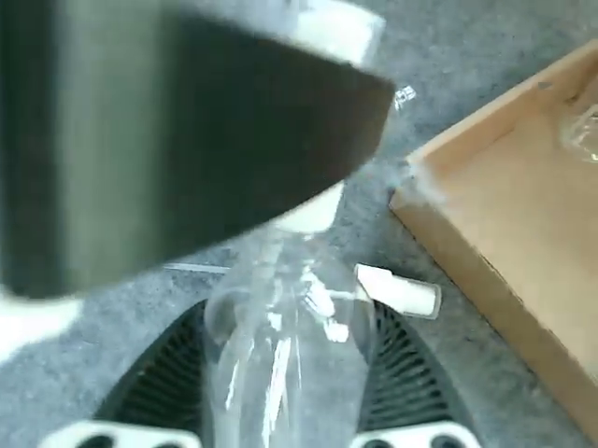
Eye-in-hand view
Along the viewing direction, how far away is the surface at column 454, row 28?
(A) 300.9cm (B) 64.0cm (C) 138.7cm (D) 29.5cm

(D)

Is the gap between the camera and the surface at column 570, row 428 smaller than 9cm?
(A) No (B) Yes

(A)

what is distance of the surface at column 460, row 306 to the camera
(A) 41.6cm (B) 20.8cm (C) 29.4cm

(B)

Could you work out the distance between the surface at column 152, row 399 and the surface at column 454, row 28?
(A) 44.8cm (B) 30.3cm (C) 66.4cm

(B)

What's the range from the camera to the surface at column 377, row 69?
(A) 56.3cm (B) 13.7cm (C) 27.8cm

(C)

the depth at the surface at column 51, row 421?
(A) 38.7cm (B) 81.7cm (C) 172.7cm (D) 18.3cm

(D)

